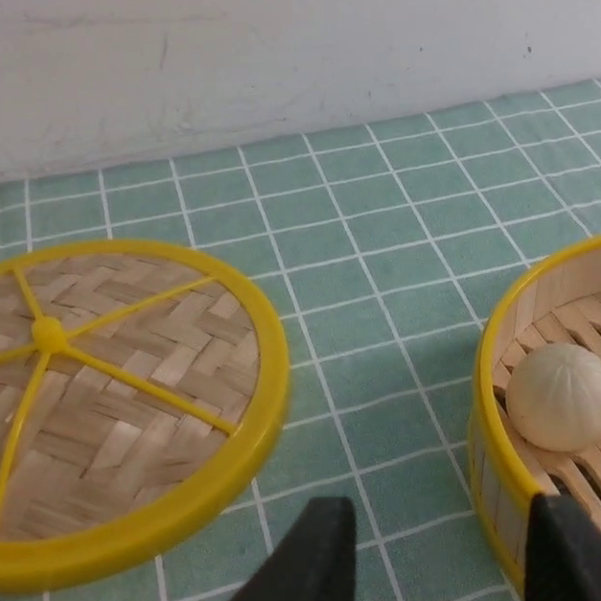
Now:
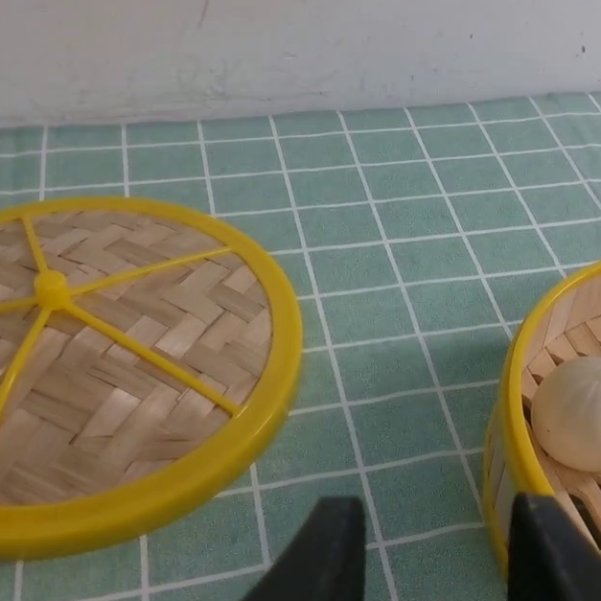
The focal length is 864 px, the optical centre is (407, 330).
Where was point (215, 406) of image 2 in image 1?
[212, 428]
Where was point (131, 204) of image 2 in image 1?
[115, 245]
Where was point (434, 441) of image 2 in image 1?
[421, 439]
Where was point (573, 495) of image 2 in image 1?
[552, 474]
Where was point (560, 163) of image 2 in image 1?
[518, 161]
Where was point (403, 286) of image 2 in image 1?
[379, 295]
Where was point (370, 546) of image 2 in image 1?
[367, 544]
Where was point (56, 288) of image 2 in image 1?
[52, 333]
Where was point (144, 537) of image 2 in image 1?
[159, 557]
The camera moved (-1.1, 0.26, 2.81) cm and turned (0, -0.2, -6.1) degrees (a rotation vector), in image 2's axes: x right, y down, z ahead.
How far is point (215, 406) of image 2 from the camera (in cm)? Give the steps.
In image 1: (212, 428)
Lens distortion: small
Without the rotation = (212, 428) rotated by (0, 0.2, 6.1) degrees = (206, 407)
Disparity in x = 206 - 215 = -9 px, too small to triangulate
Depth ~ 40.3 cm
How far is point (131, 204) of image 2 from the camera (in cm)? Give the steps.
In image 1: (115, 245)
Lens distortion: small
Without the rotation = (115, 245) rotated by (0, 0.2, 6.1) degrees = (129, 215)
Disparity in y = 215 - 204 = 11 px
Pixels from centre = 215 - 330 = -115 px
Depth = (focal length * move down - pixels from centre * move ahead) / disparity = (864 * 0.26 - (-115) * 2.81) / 11 = (224.64 - (-323.15)) / 11 = 547.79 / 11 = 49.8 cm
